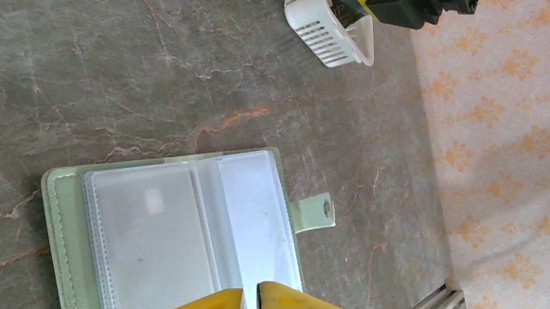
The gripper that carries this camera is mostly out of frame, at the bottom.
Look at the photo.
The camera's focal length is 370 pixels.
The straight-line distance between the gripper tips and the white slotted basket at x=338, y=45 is 27.5 cm.
